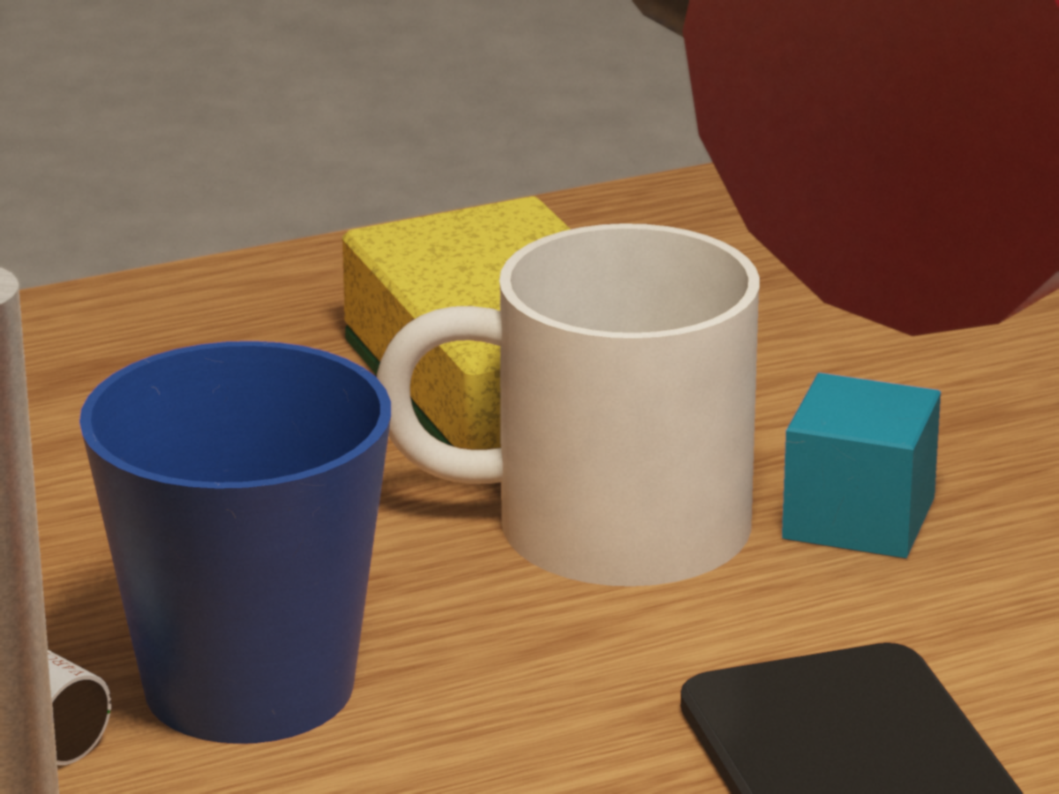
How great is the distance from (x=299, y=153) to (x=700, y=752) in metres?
1.88

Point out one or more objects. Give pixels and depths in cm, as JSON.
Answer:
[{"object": "mug", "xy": [607, 408], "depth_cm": 98.4}]

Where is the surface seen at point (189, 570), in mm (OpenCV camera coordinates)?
(-89, 45, 905)

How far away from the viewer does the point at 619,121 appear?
2.83 m

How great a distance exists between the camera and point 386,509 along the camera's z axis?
3.448 ft

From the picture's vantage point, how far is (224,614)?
0.91m

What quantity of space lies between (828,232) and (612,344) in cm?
46.6

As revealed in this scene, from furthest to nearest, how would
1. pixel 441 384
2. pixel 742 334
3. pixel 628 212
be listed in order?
pixel 628 212
pixel 441 384
pixel 742 334

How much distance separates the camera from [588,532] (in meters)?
1.00

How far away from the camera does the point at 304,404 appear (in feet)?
3.15

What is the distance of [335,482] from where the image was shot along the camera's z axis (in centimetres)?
90.0

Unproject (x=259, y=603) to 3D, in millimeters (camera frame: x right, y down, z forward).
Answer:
(-71, 54, 911)

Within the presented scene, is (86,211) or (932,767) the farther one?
(86,211)

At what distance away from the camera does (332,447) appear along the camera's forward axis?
958 mm

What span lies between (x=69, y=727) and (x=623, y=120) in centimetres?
194.3

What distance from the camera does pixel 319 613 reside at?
92.2cm

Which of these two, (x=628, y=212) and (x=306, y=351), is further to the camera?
(x=628, y=212)
